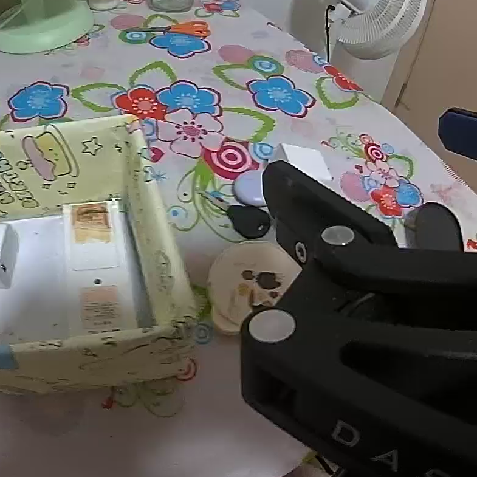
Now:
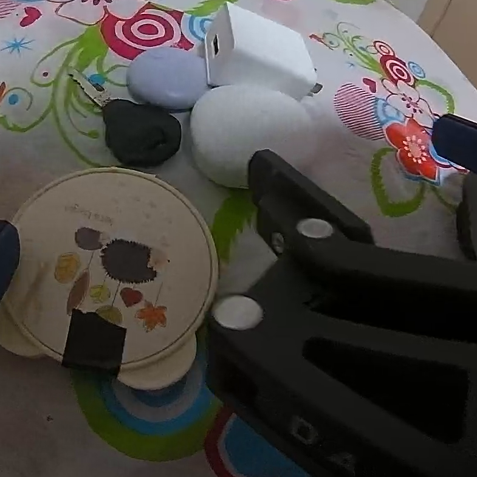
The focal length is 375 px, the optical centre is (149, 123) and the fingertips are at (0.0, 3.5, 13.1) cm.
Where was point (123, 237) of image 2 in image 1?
[263, 271]
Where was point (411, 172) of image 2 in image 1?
[386, 215]
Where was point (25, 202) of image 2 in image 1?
[211, 267]
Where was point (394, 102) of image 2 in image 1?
[374, 176]
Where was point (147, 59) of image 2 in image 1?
[241, 179]
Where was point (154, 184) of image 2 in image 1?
[266, 245]
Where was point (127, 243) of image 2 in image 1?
[265, 273]
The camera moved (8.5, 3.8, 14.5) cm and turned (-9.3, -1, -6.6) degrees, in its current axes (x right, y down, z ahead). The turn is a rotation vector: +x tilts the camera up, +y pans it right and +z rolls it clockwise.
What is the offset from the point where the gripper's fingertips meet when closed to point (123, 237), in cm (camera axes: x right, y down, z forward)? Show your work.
Match in image 1: (263, 271)
Lens distortion: too large to triangulate
Depth: about 12.3 cm
Right of the camera: about -0.9 cm
Down from the camera: about 3.9 cm
Offset = (right, down, depth) - fingertips = (-0.9, 3.9, 12.3) - (0.0, 3.5, 13.1) = (-0.9, 0.4, -0.8) cm
Would closing now pinch that exact spot? yes
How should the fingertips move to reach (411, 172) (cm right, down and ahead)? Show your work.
Match in image 1: (386, 215)
Lens distortion: too large to triangulate
Depth: about 15.4 cm
Right of the camera: about 13.1 cm
Down from the camera: about 2.5 cm
Offset = (right, down, depth) - fingertips = (13.1, 2.5, 15.4) - (0.0, 3.5, 13.1) = (13.1, -1.0, 2.3) cm
Would closing now pinch that exact spot? no
